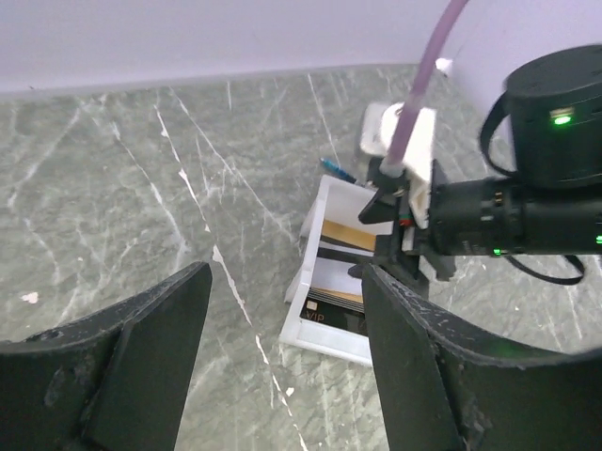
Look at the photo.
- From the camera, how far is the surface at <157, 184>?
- 44.4cm
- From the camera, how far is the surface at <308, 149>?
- 54.7cm
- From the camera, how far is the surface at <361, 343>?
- 36.1cm
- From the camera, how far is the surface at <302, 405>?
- 35.5cm
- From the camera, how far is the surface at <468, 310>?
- 46.9cm
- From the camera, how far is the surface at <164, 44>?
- 51.0cm
